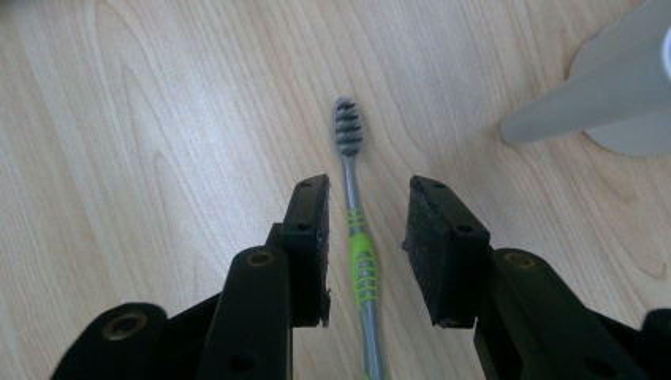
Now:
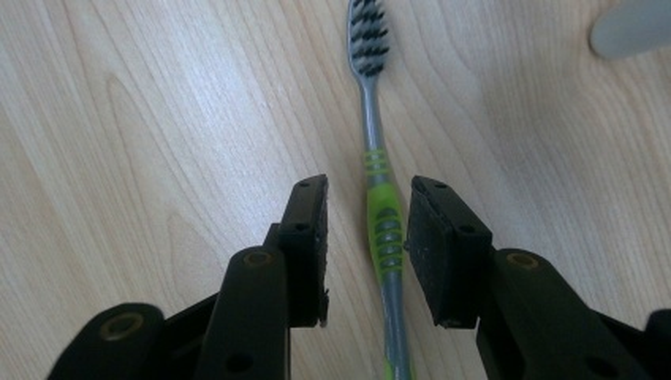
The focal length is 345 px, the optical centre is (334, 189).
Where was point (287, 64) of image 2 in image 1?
[289, 146]
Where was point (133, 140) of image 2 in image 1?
[171, 200]
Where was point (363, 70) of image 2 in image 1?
[344, 152]
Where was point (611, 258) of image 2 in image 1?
hidden
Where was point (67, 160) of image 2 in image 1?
[117, 216]
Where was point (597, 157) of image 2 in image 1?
[515, 212]
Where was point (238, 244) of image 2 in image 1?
hidden
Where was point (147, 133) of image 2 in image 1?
[182, 196]
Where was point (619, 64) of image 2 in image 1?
[522, 148]
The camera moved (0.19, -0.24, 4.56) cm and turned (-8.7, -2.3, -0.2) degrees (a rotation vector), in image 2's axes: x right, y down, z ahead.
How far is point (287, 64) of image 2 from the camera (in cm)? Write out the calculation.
Match in image 1: (289, 146)
Lens distortion: small
With the camera's turn undone = (289, 146) rotated by (8.7, 2.3, 0.2) degrees = (302, 92)
Disparity in y = 92 - 64 = 28 px
Pixels from centre = 92 - 189 = -97 px
Depth = (focal length * move down - pixels from centre * move ahead) / disparity = (345 * (-0.24) - (-97) * 4.56) / 28 = (-82.8 - (-442.32)) / 28 = 359.52 / 28 = 12.8 cm
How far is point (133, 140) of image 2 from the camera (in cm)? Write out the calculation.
Match in image 1: (171, 200)
Lens distortion: small
With the camera's turn undone = (171, 200) rotated by (8.7, 2.3, 0.2) degrees = (187, 147)
Disparity in x = 187 - 133 = 54 px
Pixels from centre = 187 - 334 = -147 px
Depth = (focal length * move right - pixels from centre * move ahead) / disparity = (345 * 0.19 - (-147) * 4.56) / 54 = (65.55 - (-670.32)) / 54 = 735.87 / 54 = 13.6 cm
